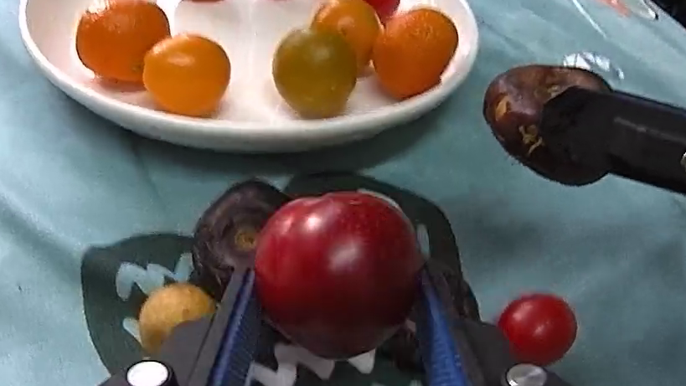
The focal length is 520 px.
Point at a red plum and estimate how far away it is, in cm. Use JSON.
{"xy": [337, 270], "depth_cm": 10.4}
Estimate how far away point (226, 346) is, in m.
0.090
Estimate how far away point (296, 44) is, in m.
0.221
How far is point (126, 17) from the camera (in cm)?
21.4
